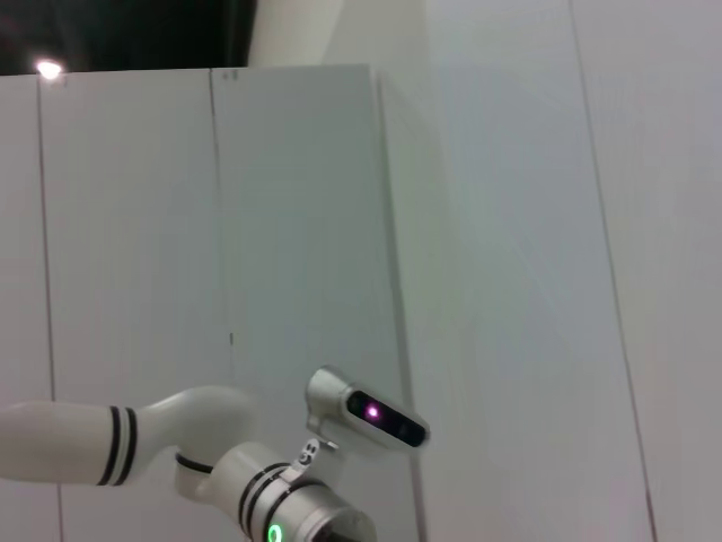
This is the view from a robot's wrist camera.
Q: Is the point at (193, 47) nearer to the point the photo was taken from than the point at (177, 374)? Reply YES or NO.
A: NO
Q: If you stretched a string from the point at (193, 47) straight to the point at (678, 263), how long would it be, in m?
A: 3.29 m
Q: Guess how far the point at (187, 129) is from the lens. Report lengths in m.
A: 1.35 m
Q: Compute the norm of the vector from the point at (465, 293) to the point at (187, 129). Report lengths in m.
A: 0.66 m
